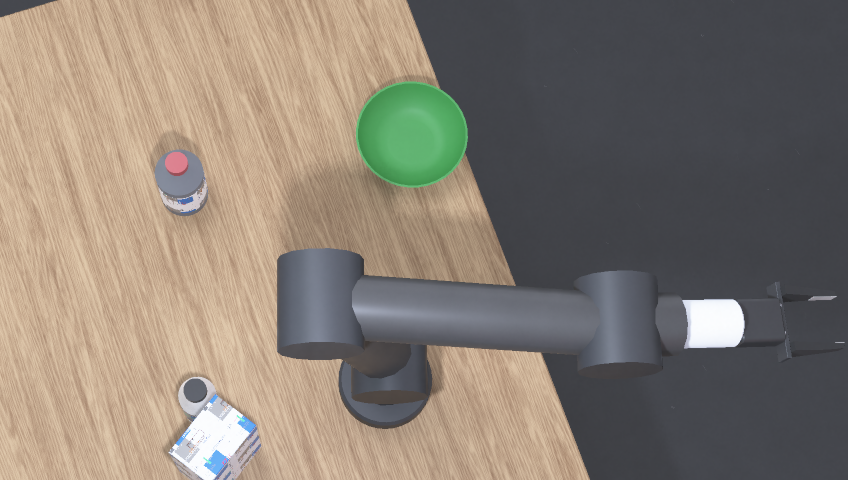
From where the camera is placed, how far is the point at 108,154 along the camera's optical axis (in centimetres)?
244.8

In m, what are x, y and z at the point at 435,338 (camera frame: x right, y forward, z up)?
(0.013, 1.922, -0.110)

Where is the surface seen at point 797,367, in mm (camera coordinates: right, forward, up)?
(723, 3343, -247)

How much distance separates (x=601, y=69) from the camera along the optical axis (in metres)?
3.490

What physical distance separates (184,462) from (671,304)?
25.46 inches

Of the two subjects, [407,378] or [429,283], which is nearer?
[429,283]

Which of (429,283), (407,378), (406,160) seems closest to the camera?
(429,283)

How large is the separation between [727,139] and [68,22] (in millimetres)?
1485

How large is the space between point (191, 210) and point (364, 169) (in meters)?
0.252

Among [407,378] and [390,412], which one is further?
[390,412]

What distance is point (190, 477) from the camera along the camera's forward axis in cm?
228.7

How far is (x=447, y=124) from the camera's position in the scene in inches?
97.32

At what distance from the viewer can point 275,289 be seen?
2.408 metres

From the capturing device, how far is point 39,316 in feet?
7.808

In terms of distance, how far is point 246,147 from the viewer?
8.077ft

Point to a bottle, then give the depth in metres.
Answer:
(195, 396), 2.229 metres

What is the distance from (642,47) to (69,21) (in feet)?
4.568

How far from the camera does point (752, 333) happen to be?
200.9 centimetres
